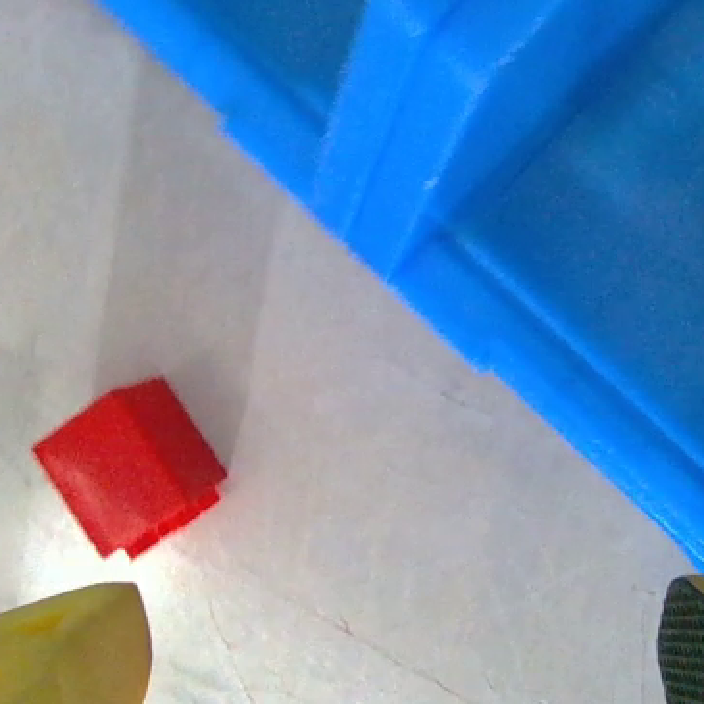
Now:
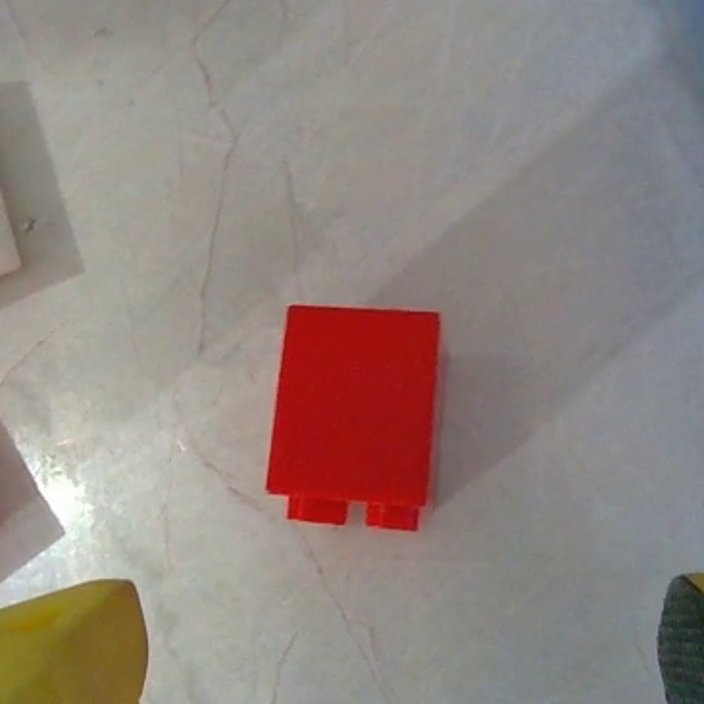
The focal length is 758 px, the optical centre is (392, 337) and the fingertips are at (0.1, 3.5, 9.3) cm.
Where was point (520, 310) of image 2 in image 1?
[186, 316]
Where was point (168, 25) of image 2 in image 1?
out of view
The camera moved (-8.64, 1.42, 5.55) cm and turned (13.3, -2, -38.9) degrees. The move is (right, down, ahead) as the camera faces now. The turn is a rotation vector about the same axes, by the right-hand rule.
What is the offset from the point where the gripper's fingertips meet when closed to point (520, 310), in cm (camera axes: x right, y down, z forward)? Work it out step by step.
Match in image 1: (186, 316)
Lens distortion: small
With the camera's turn undone = (186, 316) rotated by (-13.3, 2, 38.9) degrees = (213, 363)
Shift in x = 213 − 520 = -307 px
Pixels from centre = 213 − 392 = -179 px
Depth = (focal length × move right − pixels from centre × move ahead) ÷ shift = (758 × (-8.64) − (-179) × 5.55) ÷ (-307) = (-6549.12 − (-993.45)) ÷ (-307) = -5555.67 ÷ (-307) = 18.1 cm
Right of the camera = (x − centre x) × depth ÷ focal length = (520 − 392) × 18.1 ÷ 758 = 3.1 cm
Down from the camera = (y − centre y) × depth ÷ focal length = (310 − 337) × 18.1 ÷ 758 = -0.6 cm
Offset = (right, down, depth) − fingertips = (3.1, -0.6, 18.1) − (0.1, 3.5, 9.3) = (3.0, -4.1, 8.8) cm
Would closing now pinch that exact spot? no
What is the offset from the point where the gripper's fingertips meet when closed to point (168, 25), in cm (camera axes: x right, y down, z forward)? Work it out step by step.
Match in image 1: out of view, so can't triangulate
Depth by eye ≈ 21.5 cm
Right of the camera = (x − centre x) × depth ÷ focal length = (168 − 392) × 21.5 ÷ 758 = -6.4 cm
Down from the camera = (y − centre y) × depth ÷ focal length = (25 − 337) × 21.5 ÷ 758 = -8.8 cm
Offset = (right, down, depth) − fingertips = (-6.4, -8.8, 21.5) − (0.1, 3.5, 9.3) = (-6.5, -12.3, 12.2) cm
Would closing now pinch that exact spot? no
